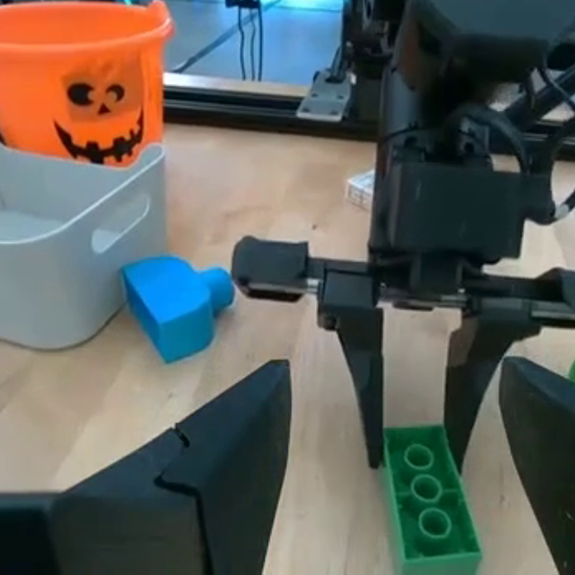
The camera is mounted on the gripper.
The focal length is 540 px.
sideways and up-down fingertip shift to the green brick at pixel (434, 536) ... Right: 3 centimeters; down: 11 centimeters
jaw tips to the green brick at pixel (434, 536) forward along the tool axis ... 7 centimeters
